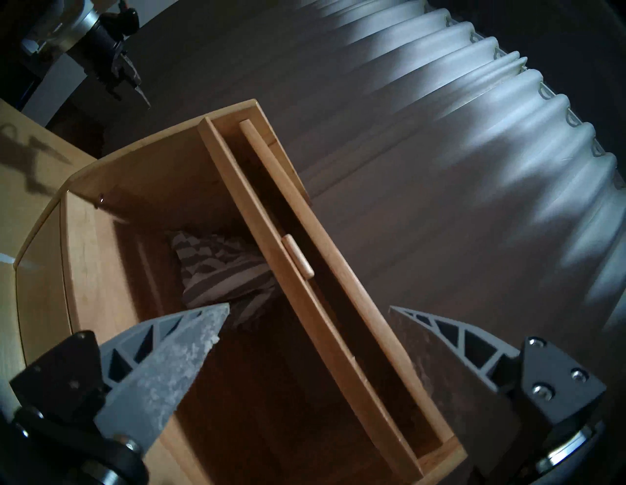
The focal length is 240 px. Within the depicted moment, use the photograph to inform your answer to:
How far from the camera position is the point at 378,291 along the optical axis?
991 millimetres

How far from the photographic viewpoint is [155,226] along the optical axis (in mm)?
327

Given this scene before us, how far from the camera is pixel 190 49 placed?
1767mm

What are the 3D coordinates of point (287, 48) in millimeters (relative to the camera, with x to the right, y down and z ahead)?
(-149, -1310, 1469)

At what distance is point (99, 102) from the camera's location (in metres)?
1.886

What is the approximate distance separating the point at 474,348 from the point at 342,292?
0.435ft

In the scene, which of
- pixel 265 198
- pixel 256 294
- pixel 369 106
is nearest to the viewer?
pixel 265 198

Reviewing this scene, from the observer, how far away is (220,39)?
167.3 centimetres

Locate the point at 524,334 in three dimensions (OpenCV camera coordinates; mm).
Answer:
(859, 376, 795)

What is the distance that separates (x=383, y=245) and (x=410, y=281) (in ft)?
0.623

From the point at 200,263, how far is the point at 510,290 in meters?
1.134

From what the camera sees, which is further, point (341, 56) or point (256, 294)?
point (341, 56)

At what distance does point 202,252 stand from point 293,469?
309mm

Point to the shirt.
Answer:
(220, 268)

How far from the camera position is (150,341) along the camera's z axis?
0.073m

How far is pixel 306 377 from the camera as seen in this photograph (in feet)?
1.441

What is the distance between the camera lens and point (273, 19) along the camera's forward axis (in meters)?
1.627

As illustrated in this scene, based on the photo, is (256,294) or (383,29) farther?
(383,29)
